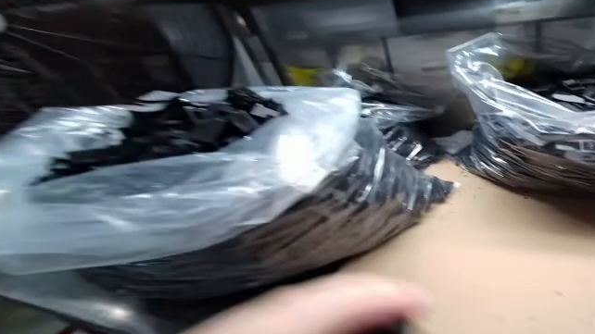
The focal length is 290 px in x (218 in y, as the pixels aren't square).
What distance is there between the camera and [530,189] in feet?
1.03

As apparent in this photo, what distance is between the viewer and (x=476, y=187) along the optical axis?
363 mm

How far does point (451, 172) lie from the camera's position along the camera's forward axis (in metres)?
0.43

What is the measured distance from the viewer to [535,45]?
35.5 centimetres

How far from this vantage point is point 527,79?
0.38 meters

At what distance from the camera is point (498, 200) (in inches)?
12.56

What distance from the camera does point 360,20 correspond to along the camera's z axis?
1.939ft

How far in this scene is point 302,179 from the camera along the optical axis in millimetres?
199
